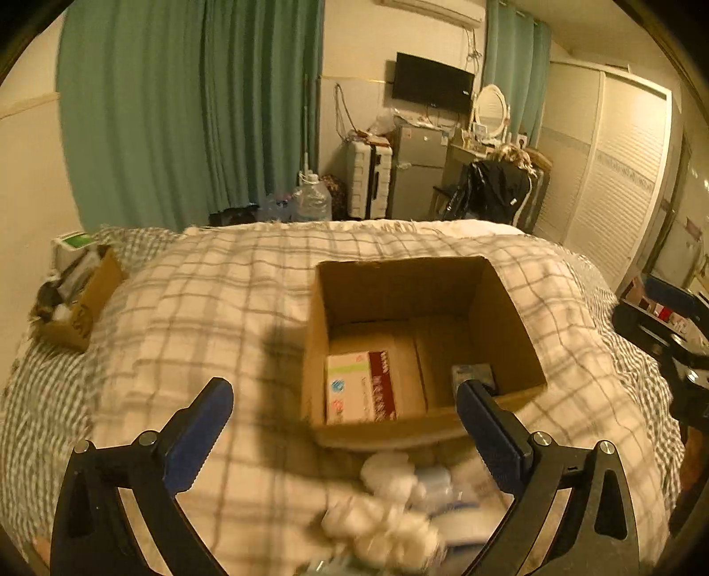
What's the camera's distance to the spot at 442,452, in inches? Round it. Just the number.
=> 10
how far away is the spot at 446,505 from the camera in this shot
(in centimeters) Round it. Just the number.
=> 21
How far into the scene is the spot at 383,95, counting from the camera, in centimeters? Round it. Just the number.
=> 170
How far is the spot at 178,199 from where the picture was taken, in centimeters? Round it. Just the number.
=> 136
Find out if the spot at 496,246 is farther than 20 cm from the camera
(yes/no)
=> yes
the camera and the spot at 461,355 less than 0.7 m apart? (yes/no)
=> yes
